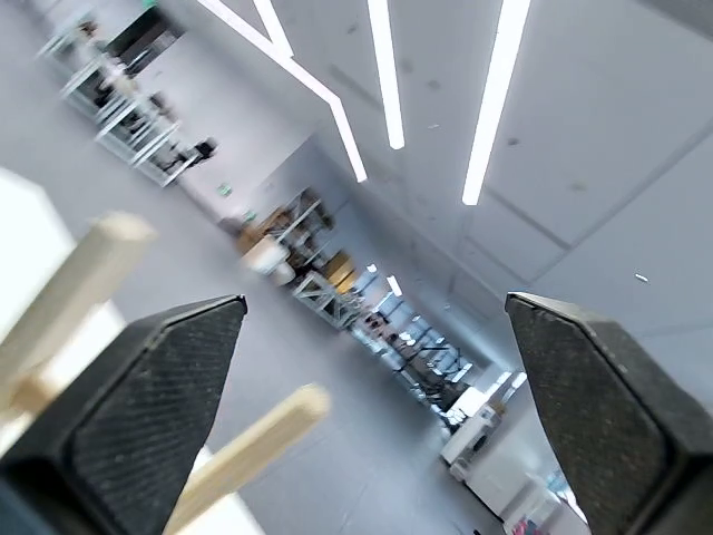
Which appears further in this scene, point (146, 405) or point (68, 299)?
point (68, 299)

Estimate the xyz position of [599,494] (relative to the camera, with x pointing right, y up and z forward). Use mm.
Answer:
(42, -39, 62)

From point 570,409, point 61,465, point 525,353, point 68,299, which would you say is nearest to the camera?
point 61,465

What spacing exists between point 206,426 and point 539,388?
8.1 cm

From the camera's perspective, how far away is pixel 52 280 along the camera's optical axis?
0.571 feet

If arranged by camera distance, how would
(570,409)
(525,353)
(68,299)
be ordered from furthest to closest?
(68,299) → (525,353) → (570,409)

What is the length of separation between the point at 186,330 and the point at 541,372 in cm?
8.2

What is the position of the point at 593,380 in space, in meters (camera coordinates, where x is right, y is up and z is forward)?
(0.042, -0.018, 0.063)

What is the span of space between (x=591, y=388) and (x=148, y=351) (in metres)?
0.08

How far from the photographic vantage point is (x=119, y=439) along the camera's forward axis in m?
0.06

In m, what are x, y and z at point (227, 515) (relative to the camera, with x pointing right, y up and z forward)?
(-0.173, -0.279, 0.409)

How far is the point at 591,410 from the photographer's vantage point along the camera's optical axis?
0.212 feet

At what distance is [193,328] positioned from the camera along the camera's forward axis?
75 mm

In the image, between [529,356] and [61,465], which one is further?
[529,356]

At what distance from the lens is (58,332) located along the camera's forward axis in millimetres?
178

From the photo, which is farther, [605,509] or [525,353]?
[525,353]

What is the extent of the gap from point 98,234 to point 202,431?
0.495 feet

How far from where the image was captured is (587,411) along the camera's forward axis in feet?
0.21

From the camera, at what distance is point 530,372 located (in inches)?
3.47

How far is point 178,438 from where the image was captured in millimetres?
71

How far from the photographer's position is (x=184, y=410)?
0.237 ft

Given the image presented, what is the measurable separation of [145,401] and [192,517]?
0.18m
